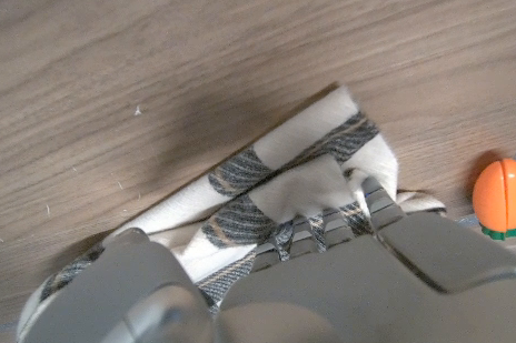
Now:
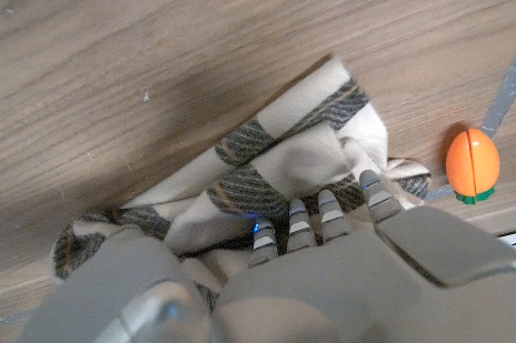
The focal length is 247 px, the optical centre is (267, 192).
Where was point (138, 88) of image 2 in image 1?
[129, 101]
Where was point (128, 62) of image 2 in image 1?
[116, 72]
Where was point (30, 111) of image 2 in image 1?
[8, 122]
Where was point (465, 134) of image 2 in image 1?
[499, 165]
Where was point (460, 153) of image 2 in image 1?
[492, 185]
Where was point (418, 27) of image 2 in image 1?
[455, 43]
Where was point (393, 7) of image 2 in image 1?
[427, 19]
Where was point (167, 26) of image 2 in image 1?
[161, 32]
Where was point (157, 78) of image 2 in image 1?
[150, 90]
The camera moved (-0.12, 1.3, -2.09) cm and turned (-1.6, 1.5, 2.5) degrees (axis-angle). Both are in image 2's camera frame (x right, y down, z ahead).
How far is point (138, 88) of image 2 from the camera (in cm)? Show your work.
Same point in image 1: (129, 101)
Lens distortion: small, but non-square pixels can throw off triangulation
Estimated depth ≈ 14.9 cm
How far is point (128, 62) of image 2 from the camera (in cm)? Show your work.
Same point in image 1: (116, 72)
Lens distortion: small, but non-square pixels can throw off triangulation
Estimated depth ≈ 13.8 cm
